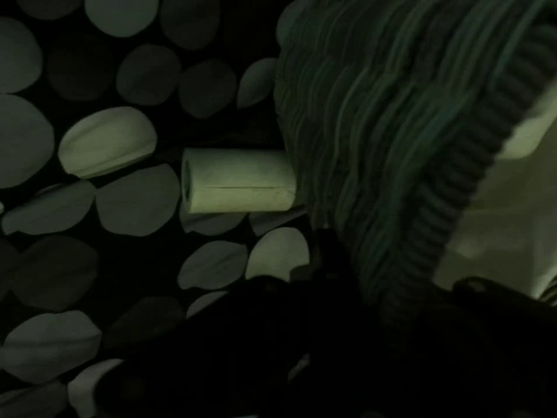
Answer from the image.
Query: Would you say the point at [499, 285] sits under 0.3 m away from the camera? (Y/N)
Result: Y
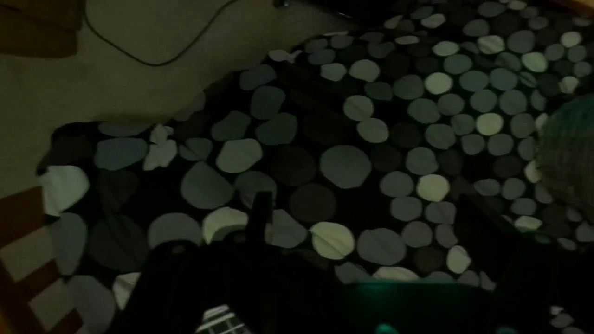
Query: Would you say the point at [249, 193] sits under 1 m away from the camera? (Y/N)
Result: Y
